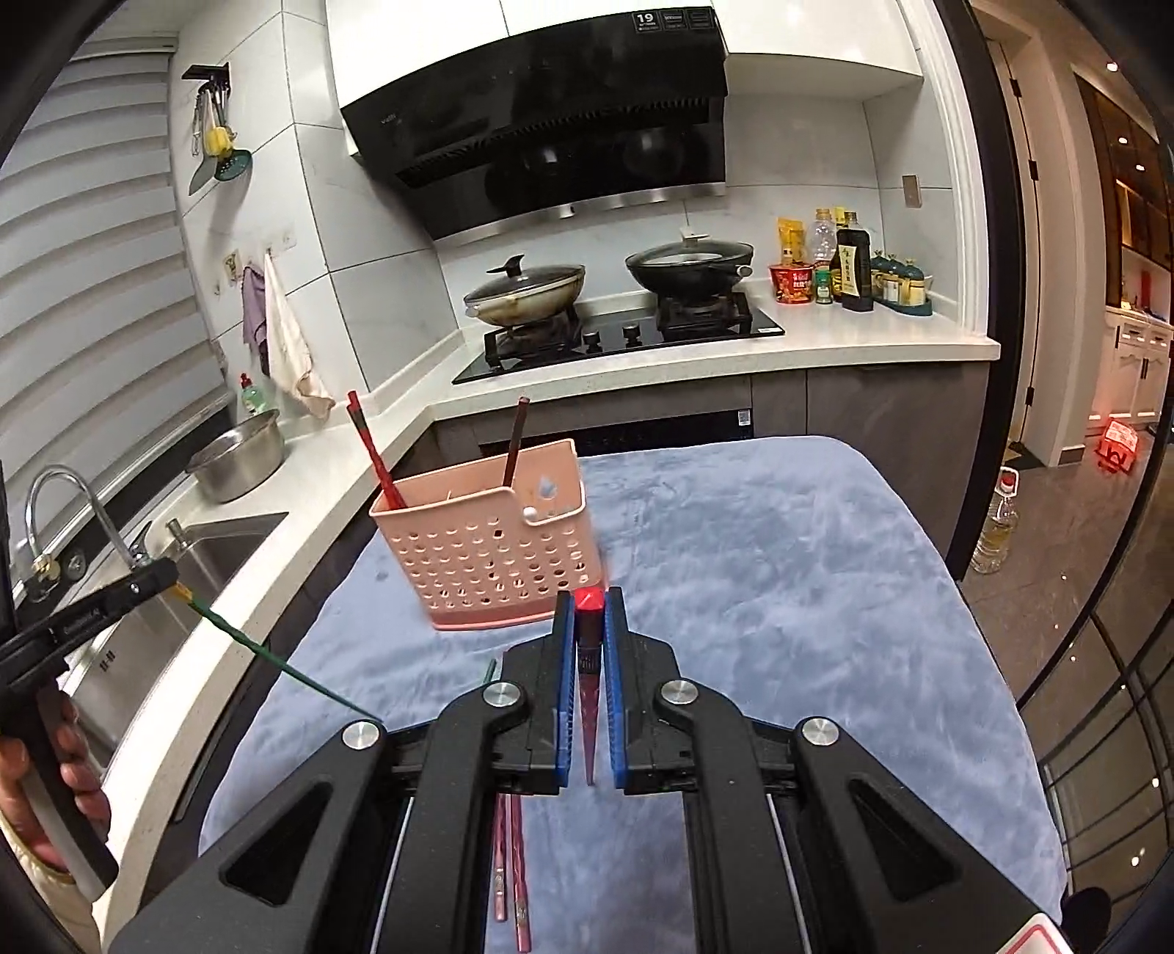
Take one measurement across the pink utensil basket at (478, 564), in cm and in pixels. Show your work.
Real size ≈ 16.0 cm
Opposite edges: (468, 463), (506, 624)
Size in pixels = √((506 − 468)² + (624 − 463)²) = 165 px
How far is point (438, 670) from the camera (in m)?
0.387
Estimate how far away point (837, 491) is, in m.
0.477
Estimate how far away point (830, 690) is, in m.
0.281
